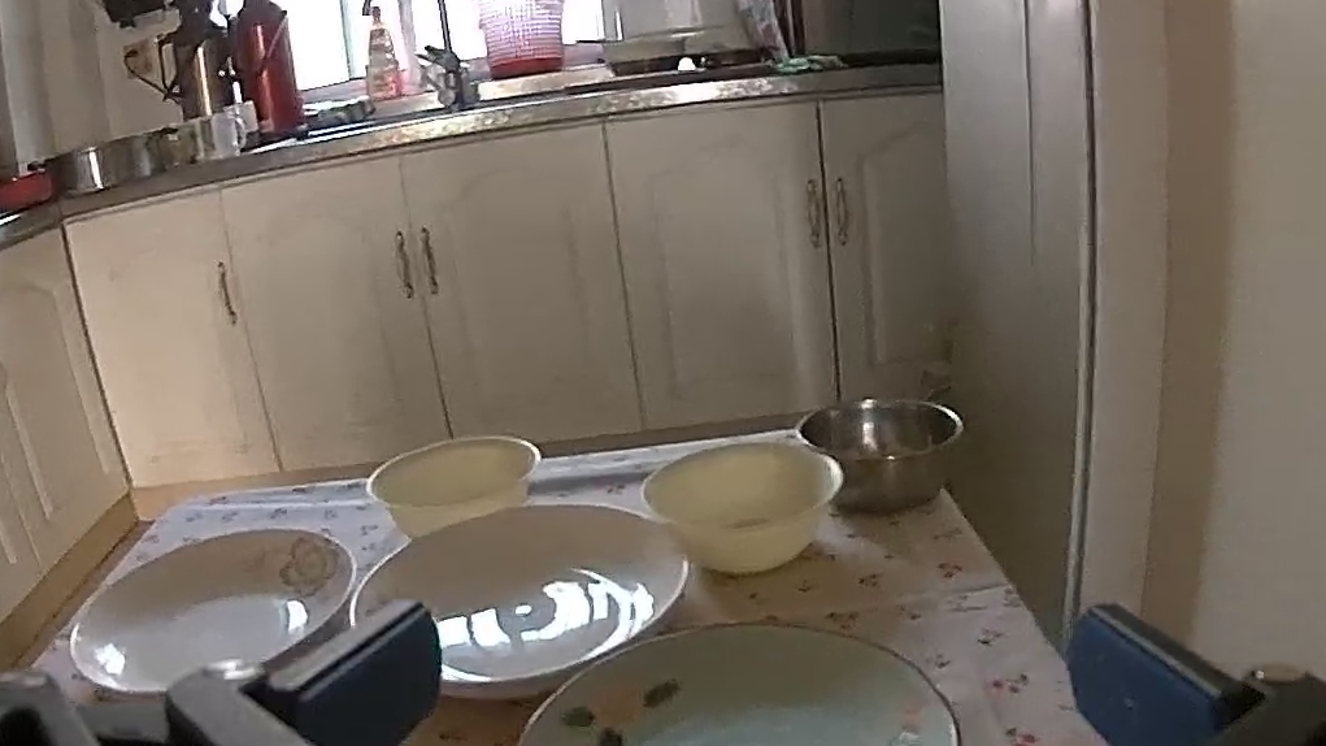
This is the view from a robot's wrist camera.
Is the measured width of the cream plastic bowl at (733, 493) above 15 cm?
No.
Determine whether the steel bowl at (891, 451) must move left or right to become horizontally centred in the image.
left
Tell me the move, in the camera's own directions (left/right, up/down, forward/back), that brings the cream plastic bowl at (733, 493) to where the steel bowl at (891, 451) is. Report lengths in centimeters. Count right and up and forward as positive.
[9.0, 2.1, 2.3]
